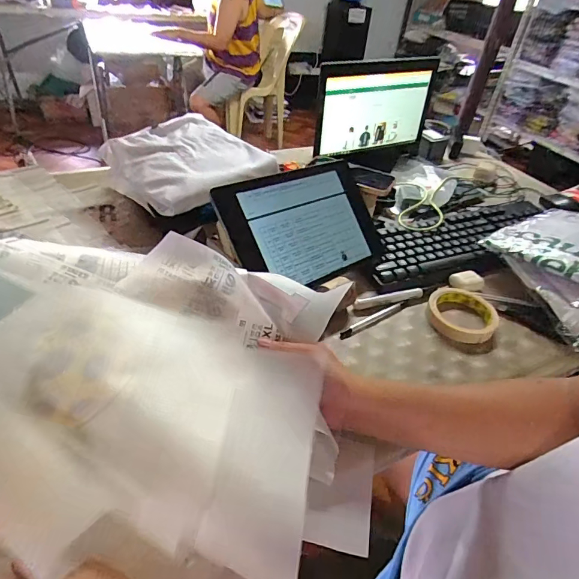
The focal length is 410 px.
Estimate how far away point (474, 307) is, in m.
0.58
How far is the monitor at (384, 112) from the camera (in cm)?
87.8
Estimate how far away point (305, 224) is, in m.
0.57
